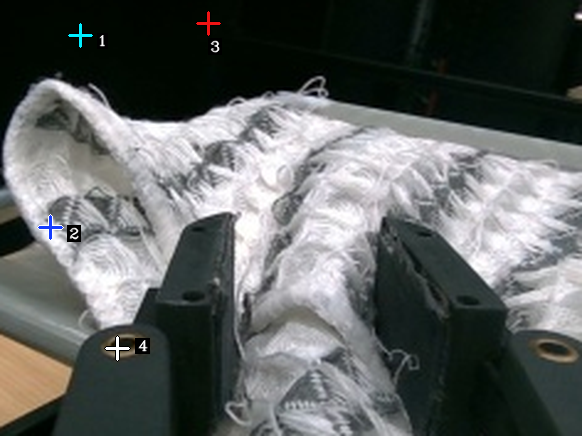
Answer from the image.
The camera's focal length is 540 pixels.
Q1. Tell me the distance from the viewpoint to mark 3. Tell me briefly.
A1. 1473 millimeters, roughly.

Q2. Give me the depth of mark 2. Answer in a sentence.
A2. Its depth is about 120 millimeters.

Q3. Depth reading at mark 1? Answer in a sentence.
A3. Mark 1 sits about 1198 millimeters away.

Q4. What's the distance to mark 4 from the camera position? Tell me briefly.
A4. About 69 millimeters from the camera.

